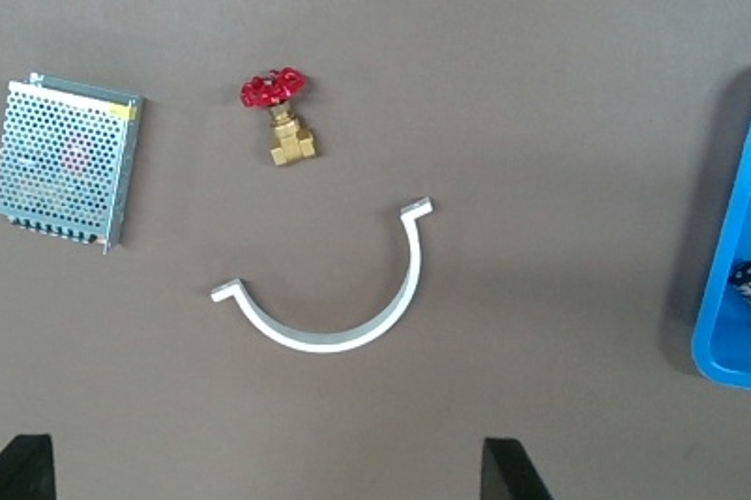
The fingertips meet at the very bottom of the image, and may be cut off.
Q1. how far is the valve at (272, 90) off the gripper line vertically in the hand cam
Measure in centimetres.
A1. Up by 11.3cm.

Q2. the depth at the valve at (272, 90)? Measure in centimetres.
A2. About 55.8cm.

